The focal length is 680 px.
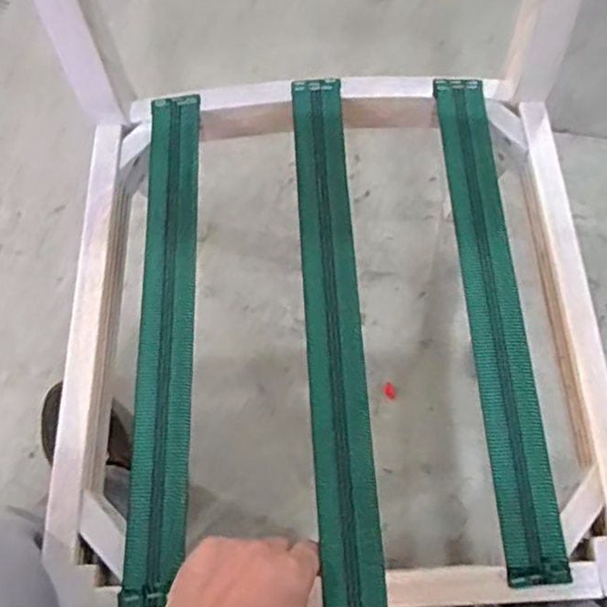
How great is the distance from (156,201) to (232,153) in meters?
0.523

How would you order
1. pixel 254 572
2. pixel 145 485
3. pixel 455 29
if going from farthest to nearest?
pixel 455 29 → pixel 145 485 → pixel 254 572

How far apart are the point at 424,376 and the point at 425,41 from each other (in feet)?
1.928

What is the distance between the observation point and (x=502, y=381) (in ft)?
1.771

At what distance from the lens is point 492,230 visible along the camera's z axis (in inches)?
23.05

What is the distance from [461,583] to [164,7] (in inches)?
40.71

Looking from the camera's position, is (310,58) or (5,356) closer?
(5,356)

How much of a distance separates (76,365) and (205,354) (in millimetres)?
447

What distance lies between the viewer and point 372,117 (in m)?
0.692

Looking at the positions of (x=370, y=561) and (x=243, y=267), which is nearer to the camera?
(x=370, y=561)

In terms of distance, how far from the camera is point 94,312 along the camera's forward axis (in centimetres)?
58.8

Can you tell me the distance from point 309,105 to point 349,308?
0.206m

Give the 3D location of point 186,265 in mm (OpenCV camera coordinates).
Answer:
(-102, -34, 597)

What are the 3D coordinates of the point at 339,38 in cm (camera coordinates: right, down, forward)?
(6.5, -47.0, 118.6)

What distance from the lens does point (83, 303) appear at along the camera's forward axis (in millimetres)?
589

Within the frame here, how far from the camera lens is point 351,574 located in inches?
19.99

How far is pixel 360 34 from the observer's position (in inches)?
46.51

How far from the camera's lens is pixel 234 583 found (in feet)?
1.594

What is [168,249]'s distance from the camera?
602 mm

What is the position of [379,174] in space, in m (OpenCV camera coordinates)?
(0.122, -0.209, 1.084)

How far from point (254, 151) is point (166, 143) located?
0.485m

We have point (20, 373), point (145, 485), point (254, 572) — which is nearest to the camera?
point (254, 572)
